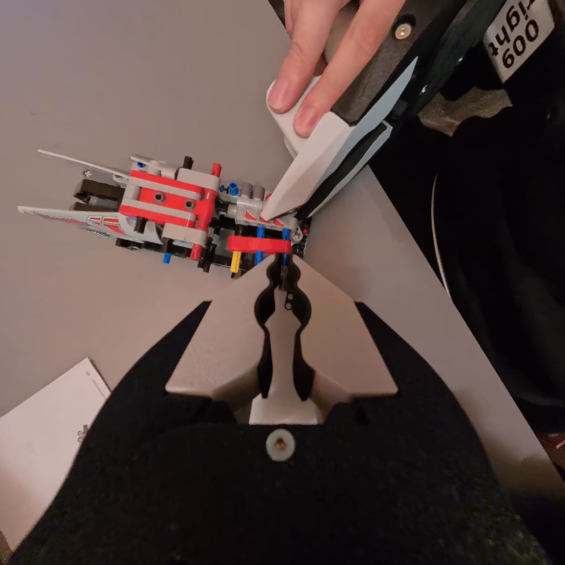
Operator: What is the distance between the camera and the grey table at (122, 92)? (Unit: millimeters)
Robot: 231 millimeters
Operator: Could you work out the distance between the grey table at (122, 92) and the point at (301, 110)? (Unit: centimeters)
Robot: 22.0 centimeters
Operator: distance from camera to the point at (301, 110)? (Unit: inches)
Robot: 4.8 inches
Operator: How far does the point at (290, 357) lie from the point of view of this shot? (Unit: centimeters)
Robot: 20.8 centimeters
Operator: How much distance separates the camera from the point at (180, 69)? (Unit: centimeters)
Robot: 23.4 centimeters
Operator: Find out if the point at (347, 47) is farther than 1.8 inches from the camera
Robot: yes
